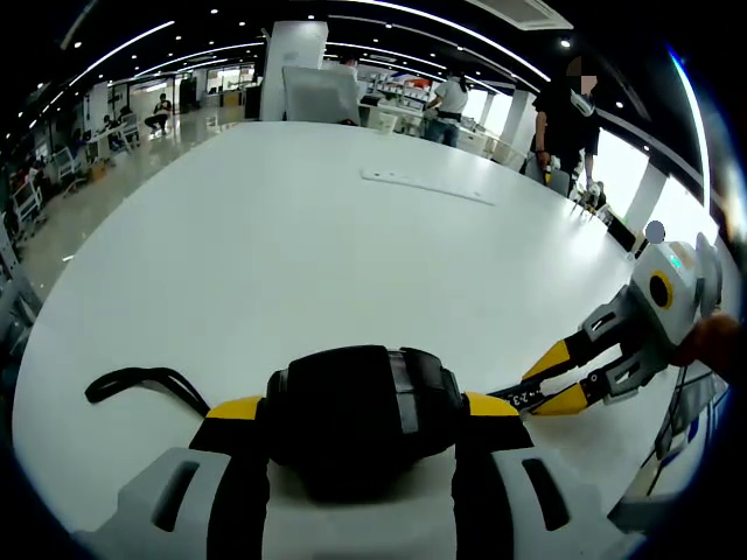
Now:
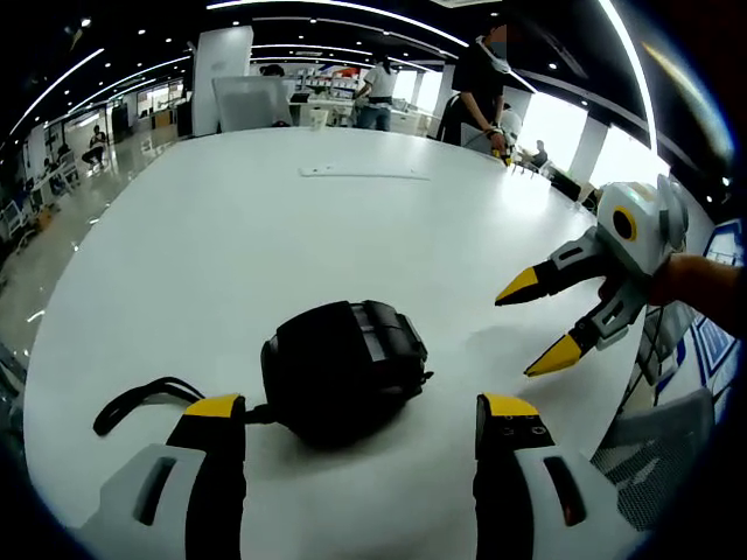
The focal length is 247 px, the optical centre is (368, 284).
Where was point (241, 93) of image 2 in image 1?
[310, 86]
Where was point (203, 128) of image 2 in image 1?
[270, 114]
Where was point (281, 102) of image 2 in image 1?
[351, 101]
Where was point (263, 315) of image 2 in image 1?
[290, 322]
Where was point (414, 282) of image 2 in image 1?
[462, 318]
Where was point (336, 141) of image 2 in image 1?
[402, 149]
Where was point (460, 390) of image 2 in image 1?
hidden
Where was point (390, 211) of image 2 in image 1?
[448, 233]
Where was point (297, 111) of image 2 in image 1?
[366, 113]
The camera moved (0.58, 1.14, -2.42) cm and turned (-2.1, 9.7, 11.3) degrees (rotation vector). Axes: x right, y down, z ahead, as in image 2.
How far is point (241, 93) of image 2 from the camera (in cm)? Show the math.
In image 1: (310, 86)
Lens distortion: too large to triangulate
Depth by eye: about 70.7 cm
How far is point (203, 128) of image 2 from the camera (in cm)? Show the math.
In image 1: (270, 114)
Lens distortion: too large to triangulate
Depth by eye: about 267.6 cm
